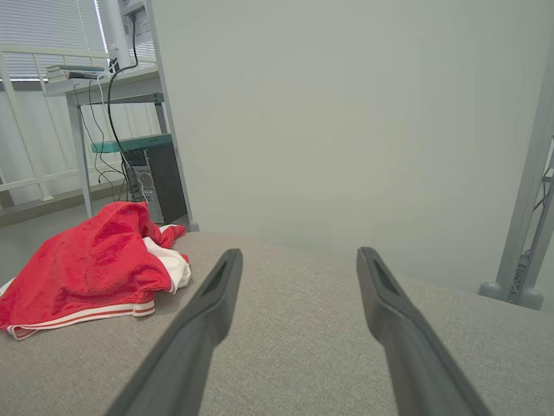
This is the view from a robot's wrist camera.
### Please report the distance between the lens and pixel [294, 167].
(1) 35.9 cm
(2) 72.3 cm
(2)

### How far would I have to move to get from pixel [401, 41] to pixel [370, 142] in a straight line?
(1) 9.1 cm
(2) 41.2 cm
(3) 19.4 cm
(3)

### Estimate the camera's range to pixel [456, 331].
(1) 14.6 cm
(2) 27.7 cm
(2)

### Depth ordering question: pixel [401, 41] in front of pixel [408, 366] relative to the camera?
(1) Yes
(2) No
(2)

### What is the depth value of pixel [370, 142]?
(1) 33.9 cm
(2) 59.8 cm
(2)

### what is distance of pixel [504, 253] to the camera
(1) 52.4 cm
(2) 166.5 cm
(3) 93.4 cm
(1)

